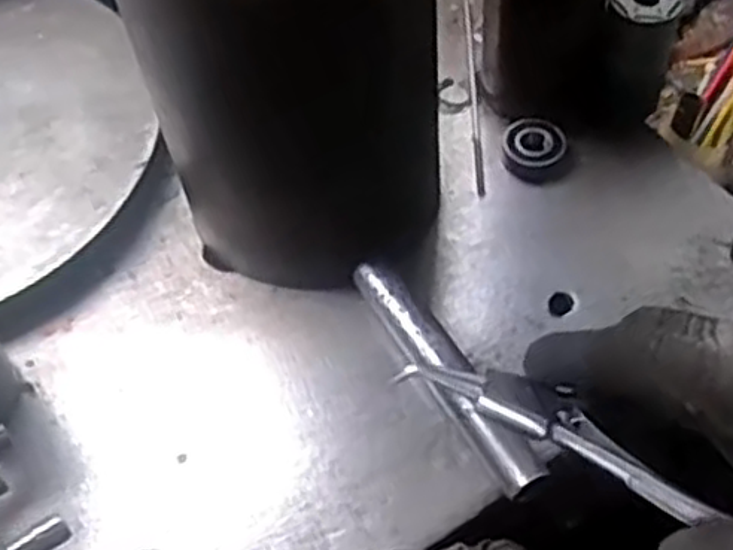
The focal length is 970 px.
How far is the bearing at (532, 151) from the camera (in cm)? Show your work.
Edge pixels: (501, 152), (571, 152)
Real size: about 3.8 cm
Size in pixels = 571 - 501 = 70 px
Distance = focal length * real size / size in pixels = 970 * 3.8 / 70 = 52.7 cm
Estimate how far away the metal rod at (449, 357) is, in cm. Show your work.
Edge pixels: (361, 263), (532, 485)
Real size: about 13.0 cm
Size in pixels = sqrt((532 - 361)^2 + (485 - 263)^2) = 280 px
Distance = focal length * real size / size in pixels = 970 * 13.0 / 280 = 45.0 cm
